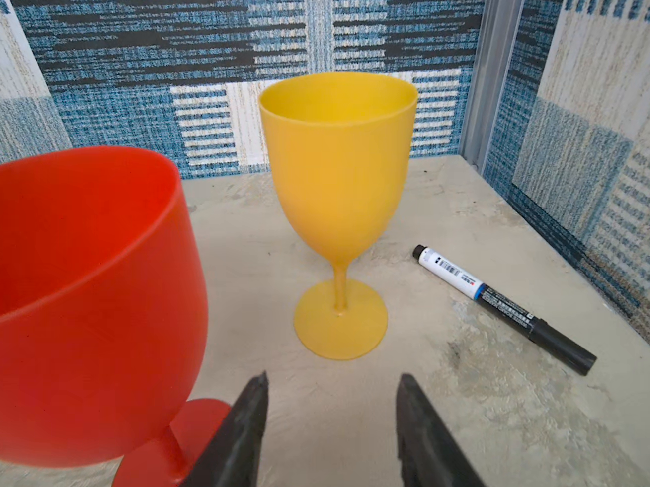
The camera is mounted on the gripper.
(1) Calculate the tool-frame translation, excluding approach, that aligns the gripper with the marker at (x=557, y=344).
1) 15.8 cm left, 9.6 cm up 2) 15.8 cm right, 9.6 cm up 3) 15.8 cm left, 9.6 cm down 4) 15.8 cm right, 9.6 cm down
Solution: 4
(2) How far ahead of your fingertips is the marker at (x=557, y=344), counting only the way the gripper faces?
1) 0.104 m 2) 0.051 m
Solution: 1
